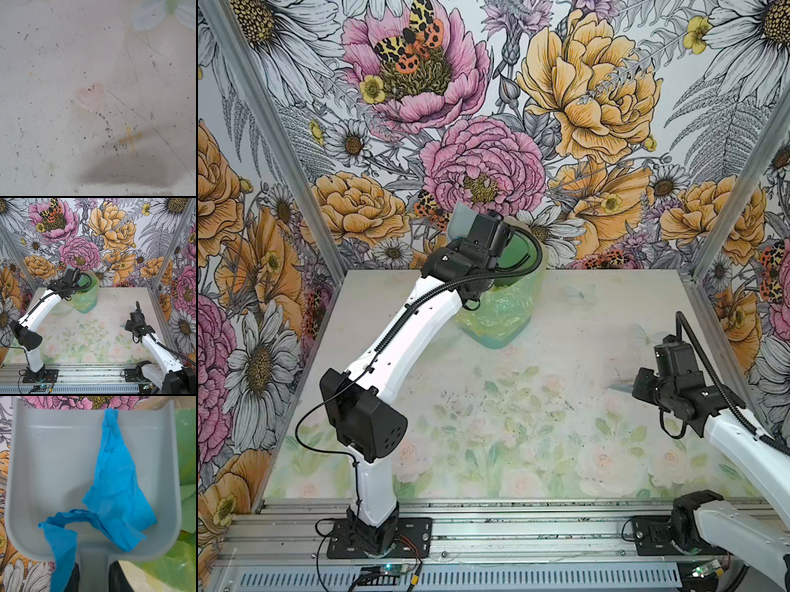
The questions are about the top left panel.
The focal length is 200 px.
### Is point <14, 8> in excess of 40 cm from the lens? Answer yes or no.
No.

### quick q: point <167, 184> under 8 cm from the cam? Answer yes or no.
No.

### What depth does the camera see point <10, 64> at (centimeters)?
Around 28.2 cm.

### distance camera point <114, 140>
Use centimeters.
Around 20.8 cm.

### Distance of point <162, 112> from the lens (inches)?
Around 8.0 in.

